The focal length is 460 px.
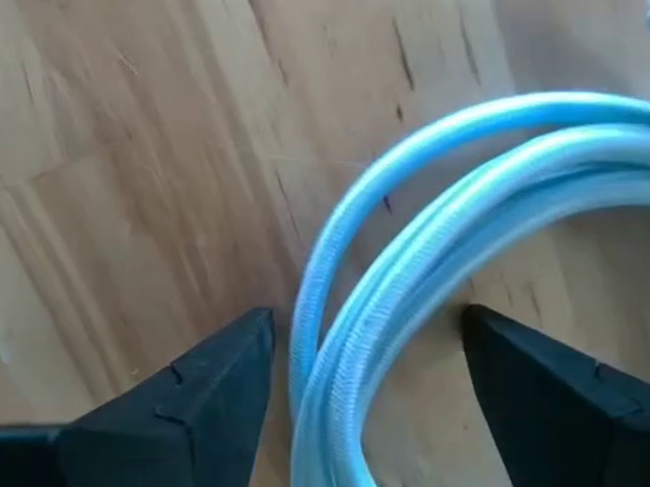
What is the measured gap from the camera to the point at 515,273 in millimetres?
108

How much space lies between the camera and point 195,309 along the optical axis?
0.110m

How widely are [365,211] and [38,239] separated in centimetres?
7.5

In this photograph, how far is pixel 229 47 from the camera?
9.6 centimetres

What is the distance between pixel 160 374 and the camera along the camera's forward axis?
7.1cm

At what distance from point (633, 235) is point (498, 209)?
0.043 m

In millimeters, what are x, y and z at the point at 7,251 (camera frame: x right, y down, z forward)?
(-74, 2, 106)

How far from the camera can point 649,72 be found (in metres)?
0.097

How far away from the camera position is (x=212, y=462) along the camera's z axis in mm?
67

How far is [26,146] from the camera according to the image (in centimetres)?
10.0

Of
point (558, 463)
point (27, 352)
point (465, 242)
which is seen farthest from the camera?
point (27, 352)

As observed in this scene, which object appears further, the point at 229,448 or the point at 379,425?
the point at 379,425

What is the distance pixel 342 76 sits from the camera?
97mm

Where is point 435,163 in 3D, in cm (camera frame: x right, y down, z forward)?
(2.5, -1.8, 10.1)

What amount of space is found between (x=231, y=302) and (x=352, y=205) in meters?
0.038

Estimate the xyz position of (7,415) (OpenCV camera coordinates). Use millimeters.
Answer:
(-81, 44, 117)

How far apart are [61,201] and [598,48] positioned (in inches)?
4.81

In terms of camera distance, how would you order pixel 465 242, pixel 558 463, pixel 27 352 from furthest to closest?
pixel 27 352 → pixel 465 242 → pixel 558 463

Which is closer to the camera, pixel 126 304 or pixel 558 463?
pixel 558 463

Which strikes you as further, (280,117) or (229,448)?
(280,117)

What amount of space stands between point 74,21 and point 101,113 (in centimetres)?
1.9

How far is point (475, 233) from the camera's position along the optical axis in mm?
90

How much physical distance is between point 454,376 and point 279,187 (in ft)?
0.211
